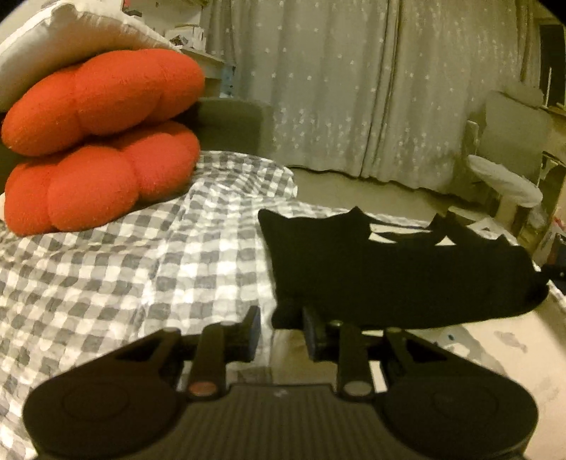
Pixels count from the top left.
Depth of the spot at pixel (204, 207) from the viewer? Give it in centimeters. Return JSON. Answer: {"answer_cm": 33.3}
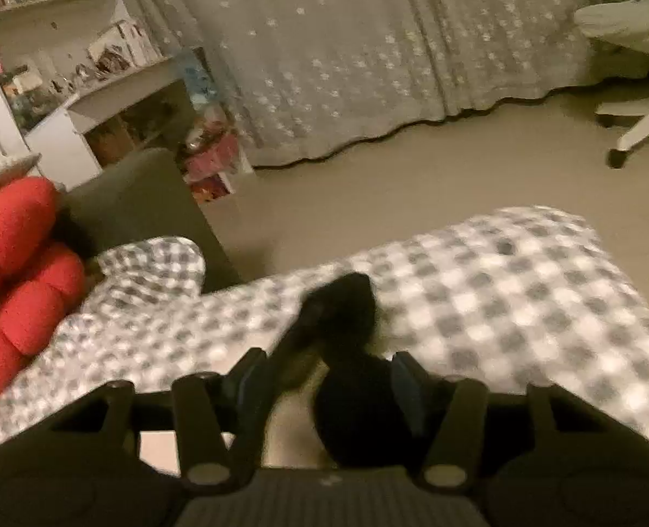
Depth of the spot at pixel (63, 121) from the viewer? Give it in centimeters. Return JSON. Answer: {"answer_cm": 95.9}
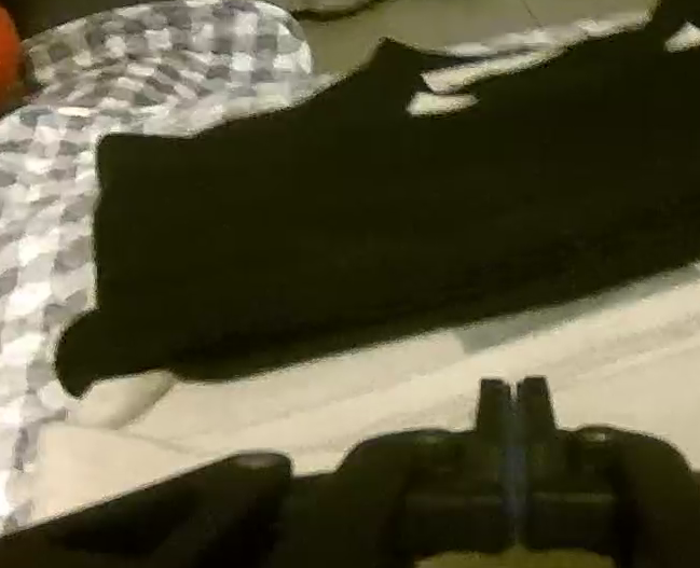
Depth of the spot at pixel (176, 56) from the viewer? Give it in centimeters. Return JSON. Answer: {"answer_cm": 55.6}
